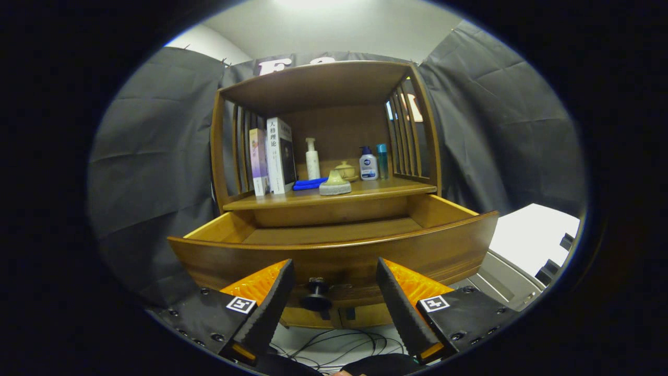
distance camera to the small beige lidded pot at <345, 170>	0.574 m
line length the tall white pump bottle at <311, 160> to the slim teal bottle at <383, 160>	0.252 m
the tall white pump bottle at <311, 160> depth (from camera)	0.583 m
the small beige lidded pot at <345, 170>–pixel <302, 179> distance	0.205 m
